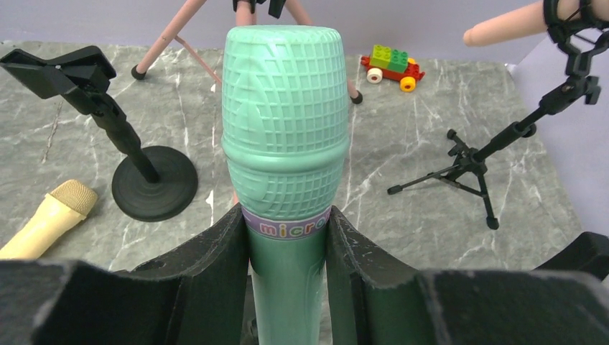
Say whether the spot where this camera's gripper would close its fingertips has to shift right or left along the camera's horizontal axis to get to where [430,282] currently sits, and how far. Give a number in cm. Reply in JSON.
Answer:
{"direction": "right", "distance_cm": 2.0}

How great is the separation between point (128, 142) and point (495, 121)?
2.001 feet

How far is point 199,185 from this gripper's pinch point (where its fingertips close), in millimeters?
324

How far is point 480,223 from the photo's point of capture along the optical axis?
19.12 inches

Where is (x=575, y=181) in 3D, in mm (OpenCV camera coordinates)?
(495, 13, 557)

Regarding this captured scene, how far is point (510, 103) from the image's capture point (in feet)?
2.009

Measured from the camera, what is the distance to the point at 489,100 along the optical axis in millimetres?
606

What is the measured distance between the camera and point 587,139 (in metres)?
0.539

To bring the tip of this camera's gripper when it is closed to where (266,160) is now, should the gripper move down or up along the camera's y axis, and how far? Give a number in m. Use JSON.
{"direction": "up", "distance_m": 0.022}

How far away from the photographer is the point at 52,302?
32mm

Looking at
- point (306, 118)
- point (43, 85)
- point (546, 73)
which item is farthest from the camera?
point (546, 73)

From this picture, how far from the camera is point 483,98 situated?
605 mm

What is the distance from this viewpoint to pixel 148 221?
40.9 cm

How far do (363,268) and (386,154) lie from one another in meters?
0.458

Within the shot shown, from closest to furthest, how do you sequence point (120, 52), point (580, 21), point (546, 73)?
point (580, 21) < point (120, 52) < point (546, 73)

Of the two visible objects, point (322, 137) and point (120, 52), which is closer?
point (322, 137)

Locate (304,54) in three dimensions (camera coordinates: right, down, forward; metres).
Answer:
(0.000, -0.033, 0.086)

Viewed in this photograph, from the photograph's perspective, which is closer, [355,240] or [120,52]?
[355,240]

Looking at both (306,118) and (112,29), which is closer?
(306,118)

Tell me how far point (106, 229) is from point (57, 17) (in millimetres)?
344

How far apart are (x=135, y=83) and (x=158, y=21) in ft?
0.350

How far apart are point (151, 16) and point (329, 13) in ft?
0.930

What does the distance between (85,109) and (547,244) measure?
636mm

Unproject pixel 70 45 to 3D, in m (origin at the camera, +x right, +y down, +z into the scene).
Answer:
(-0.386, -0.213, 0.506)

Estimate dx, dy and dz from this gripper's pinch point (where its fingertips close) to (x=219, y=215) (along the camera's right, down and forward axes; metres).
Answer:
(-0.110, 0.040, 0.278)

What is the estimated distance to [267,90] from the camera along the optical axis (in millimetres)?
87

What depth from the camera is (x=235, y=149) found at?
0.098 meters
